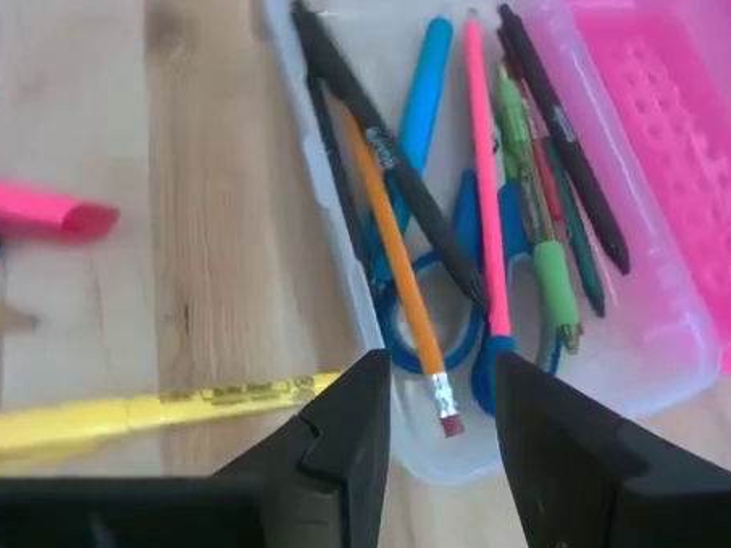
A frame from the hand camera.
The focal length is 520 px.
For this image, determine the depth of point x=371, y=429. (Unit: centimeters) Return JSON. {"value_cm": 7.4}
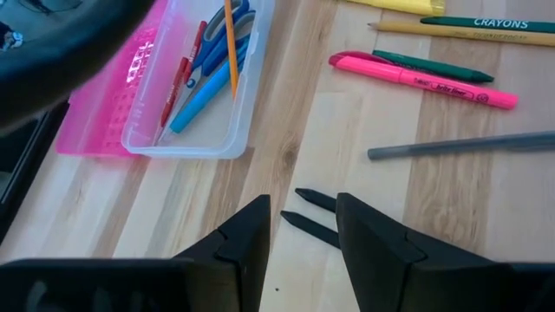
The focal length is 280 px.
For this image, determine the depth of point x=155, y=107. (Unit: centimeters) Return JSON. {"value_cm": 30.9}
